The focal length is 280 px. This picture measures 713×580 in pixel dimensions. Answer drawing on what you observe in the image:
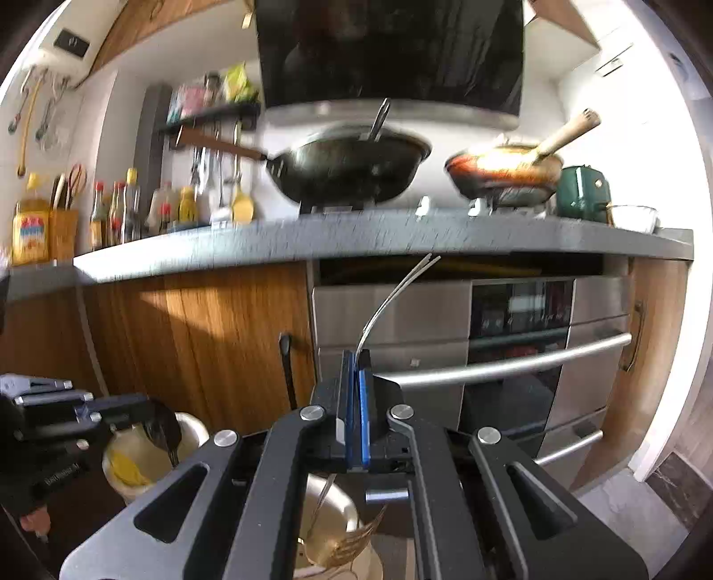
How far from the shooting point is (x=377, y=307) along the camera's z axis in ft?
1.08

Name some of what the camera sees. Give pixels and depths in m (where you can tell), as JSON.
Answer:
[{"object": "holder", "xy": [332, 518]}, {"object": "white cup", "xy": [134, 464]}, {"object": "silver fork", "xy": [392, 295]}, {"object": "black spoon", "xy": [163, 431], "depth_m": 0.138}]

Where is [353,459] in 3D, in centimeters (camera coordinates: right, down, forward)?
(0.0, 4.7, 6.8)

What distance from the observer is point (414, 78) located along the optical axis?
65.7cm

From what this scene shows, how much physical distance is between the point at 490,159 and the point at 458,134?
0.43m

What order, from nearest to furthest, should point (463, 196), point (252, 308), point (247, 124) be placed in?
point (252, 308) < point (463, 196) < point (247, 124)

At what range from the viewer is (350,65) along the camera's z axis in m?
0.63

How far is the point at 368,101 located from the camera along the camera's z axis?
28.49 inches

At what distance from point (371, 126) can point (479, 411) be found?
20.57 inches

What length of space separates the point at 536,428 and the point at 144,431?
0.55 metres

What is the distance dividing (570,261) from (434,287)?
32.5 centimetres

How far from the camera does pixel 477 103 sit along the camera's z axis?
2.293ft

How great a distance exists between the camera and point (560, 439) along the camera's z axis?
367 mm

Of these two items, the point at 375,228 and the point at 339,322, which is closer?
the point at 375,228

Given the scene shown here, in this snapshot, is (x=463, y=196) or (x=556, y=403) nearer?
(x=556, y=403)

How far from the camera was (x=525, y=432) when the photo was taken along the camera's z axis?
368 mm

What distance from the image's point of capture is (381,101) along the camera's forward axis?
2.373 ft

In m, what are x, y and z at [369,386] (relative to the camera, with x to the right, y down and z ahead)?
(0.006, 0.033, 0.092)
